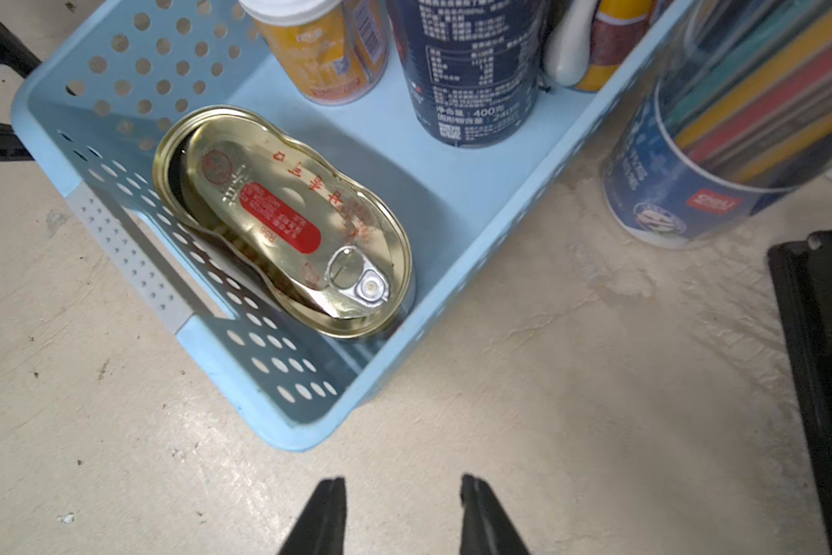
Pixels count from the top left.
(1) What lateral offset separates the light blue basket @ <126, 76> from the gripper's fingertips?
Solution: Left by 156 millimetres.
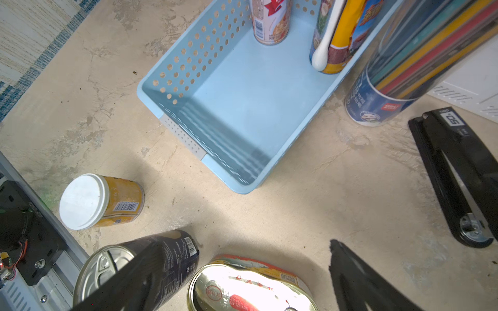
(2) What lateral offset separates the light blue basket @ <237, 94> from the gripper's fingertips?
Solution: Left by 17 millimetres.
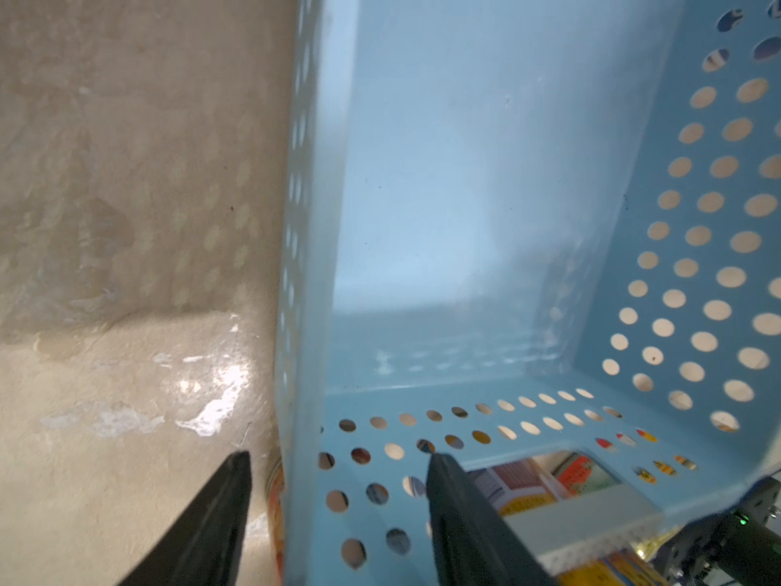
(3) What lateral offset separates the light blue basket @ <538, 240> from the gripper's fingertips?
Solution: Right by 103 millimetres.
